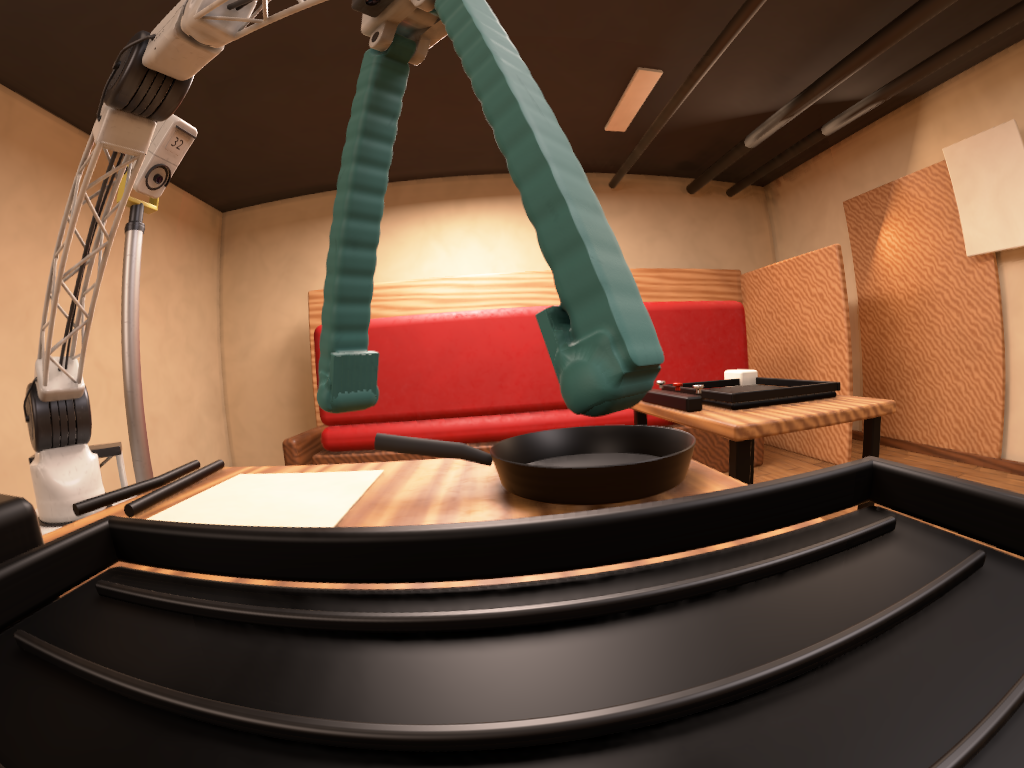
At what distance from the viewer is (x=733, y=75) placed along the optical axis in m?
2.275

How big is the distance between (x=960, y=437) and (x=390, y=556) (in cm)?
377.9

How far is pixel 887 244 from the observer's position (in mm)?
2603

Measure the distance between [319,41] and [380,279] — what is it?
2459mm

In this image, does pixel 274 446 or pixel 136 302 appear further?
pixel 274 446

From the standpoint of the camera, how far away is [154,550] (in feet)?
0.737

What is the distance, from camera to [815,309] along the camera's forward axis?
9.046 feet

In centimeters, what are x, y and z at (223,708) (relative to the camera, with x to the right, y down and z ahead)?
(-10.4, 11.7, 10.5)

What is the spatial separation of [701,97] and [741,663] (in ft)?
11.840

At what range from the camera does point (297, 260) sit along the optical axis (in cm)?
400.4

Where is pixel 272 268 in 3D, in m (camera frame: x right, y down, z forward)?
(-2.457, -1.185, 3.987)

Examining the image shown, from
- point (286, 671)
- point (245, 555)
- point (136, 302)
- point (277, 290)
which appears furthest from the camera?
point (277, 290)

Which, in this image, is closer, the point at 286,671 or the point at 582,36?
the point at 286,671

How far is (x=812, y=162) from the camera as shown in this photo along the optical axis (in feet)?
11.087

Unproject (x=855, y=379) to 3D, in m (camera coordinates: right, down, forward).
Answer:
(3.217, -0.042, 3.284)

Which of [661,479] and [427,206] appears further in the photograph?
[427,206]

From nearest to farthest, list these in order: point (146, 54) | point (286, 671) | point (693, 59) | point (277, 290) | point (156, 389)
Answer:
point (286, 671), point (146, 54), point (693, 59), point (156, 389), point (277, 290)

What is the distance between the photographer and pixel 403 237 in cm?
407.3

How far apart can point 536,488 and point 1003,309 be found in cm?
351.7

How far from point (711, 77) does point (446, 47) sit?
1797 mm

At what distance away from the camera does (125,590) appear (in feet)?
0.565

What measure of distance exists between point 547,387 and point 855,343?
9.909 ft

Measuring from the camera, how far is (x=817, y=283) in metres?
2.693
